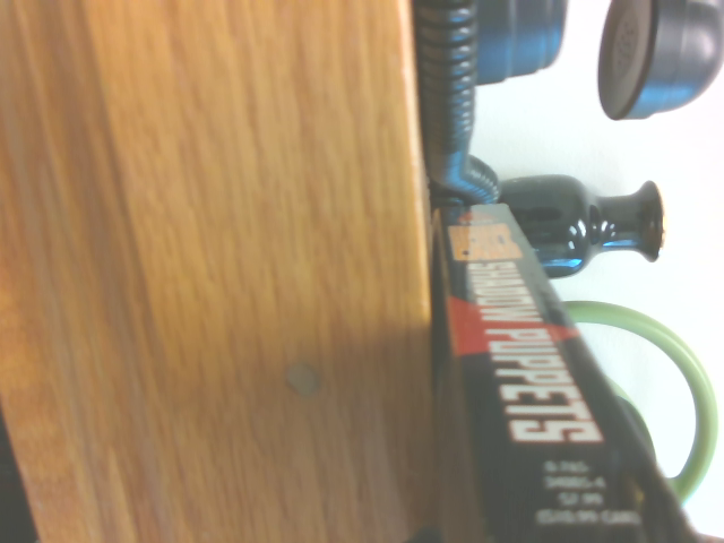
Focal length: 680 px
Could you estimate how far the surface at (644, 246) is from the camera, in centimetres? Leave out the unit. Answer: 42
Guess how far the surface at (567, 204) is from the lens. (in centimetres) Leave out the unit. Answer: 42
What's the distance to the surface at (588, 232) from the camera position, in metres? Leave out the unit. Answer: 0.42
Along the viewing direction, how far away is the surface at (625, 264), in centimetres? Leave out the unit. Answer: 47
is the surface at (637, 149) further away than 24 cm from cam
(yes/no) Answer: Yes.
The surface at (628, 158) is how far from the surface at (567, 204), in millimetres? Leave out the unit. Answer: 58
